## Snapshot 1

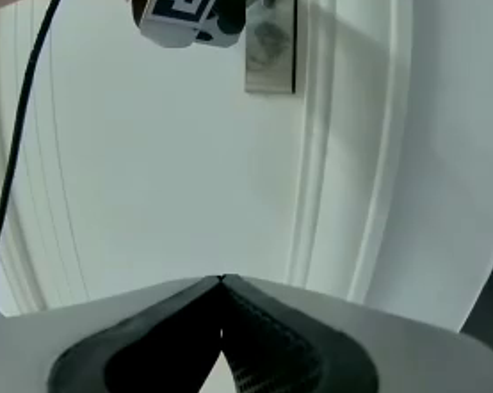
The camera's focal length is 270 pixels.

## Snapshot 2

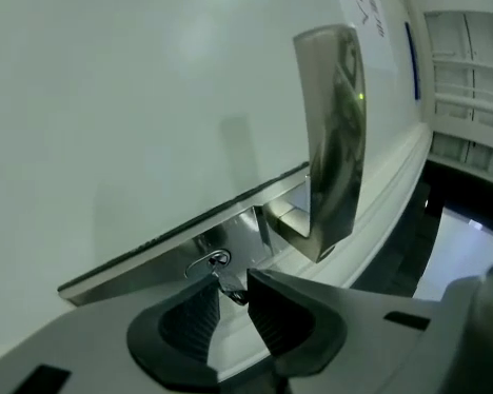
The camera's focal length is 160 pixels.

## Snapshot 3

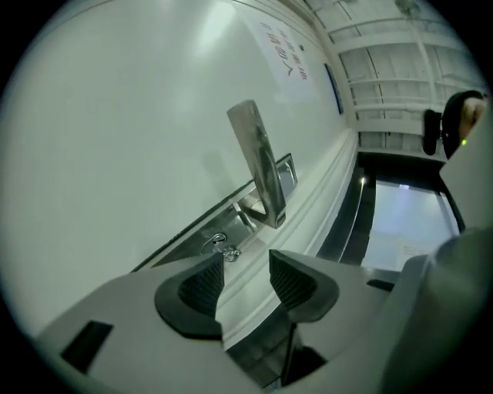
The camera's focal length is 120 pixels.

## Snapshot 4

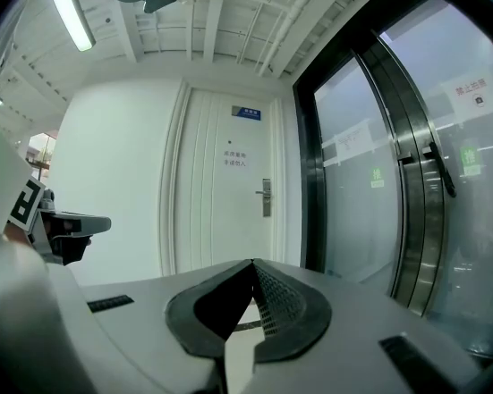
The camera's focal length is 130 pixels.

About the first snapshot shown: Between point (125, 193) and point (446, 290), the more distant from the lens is point (125, 193).
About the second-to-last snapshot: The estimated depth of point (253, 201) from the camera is 155 mm.
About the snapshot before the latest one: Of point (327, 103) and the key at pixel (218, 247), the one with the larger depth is point (327, 103).
